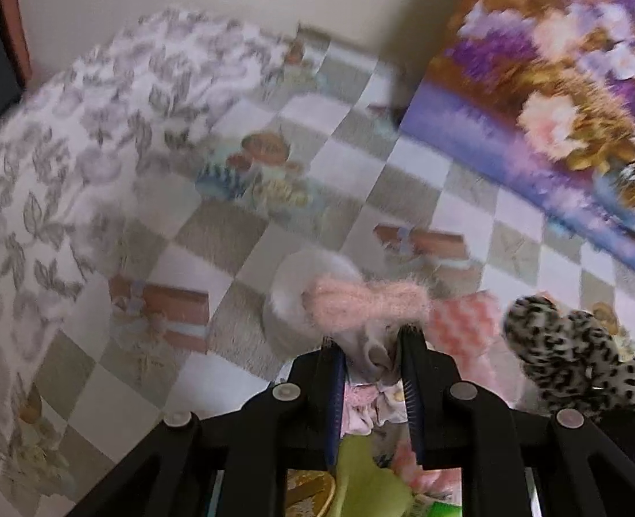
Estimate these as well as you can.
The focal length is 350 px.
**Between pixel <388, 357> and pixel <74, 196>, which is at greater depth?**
pixel <74, 196>

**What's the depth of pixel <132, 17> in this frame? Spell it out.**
four hundred forty-one millimetres

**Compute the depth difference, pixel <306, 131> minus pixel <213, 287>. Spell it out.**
eighty-six millimetres

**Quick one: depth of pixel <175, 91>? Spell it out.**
three hundred seventy millimetres

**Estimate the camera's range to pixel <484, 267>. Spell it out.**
three hundred eighteen millimetres

